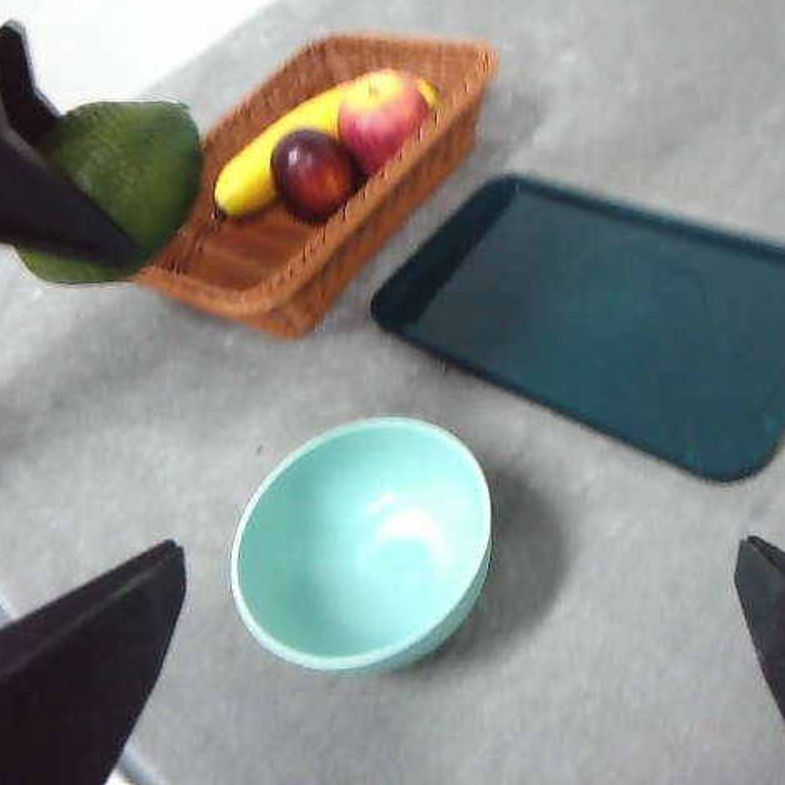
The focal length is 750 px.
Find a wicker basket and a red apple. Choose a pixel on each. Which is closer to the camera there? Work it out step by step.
Wicker basket: pixel (277, 280), depth ≈ 44.5 cm
Red apple: pixel (382, 109), depth ≈ 51.9 cm
Comparison: 44.5 < 51.9
Closer to the camera: wicker basket
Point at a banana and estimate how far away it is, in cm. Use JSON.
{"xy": [244, 189], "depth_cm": 55.3}
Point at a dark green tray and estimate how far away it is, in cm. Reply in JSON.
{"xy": [682, 335], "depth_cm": 42.3}
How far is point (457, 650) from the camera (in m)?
0.347
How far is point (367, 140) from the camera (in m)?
0.525
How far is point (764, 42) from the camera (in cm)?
58.8
